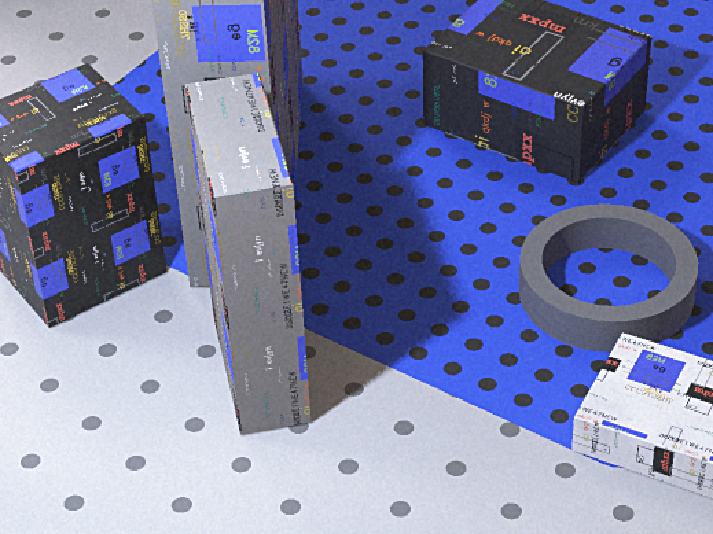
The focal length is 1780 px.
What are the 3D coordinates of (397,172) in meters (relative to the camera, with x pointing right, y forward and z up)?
(0.026, 1.123, 0.060)

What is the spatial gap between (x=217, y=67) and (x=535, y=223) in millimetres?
242

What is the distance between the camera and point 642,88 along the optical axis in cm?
114.1

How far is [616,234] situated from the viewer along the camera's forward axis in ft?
3.458

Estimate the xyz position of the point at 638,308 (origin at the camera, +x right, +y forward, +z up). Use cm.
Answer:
(15.6, 98.9, -2.3)

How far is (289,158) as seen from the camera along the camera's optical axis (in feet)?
3.515

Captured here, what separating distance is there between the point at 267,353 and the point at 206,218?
77mm

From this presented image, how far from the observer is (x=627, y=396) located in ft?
3.068

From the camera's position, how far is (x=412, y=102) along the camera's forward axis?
117.8 centimetres

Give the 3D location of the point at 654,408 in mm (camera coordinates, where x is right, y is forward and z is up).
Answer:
(155, 928, -74)

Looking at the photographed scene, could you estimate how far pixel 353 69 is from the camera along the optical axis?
3.963 feet

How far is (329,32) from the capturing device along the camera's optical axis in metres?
1.242

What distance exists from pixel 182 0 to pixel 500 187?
10.95 inches

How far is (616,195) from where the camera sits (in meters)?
1.099

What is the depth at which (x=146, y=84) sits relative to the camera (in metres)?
1.204
